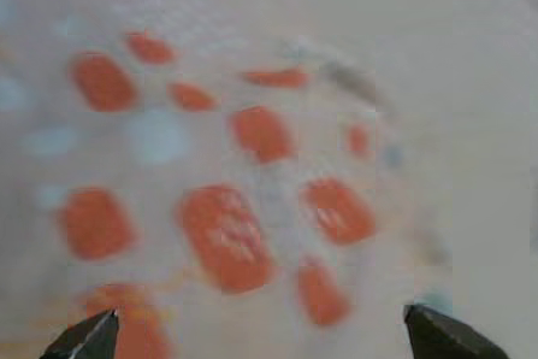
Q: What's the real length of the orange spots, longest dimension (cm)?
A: approximately 4.5 cm
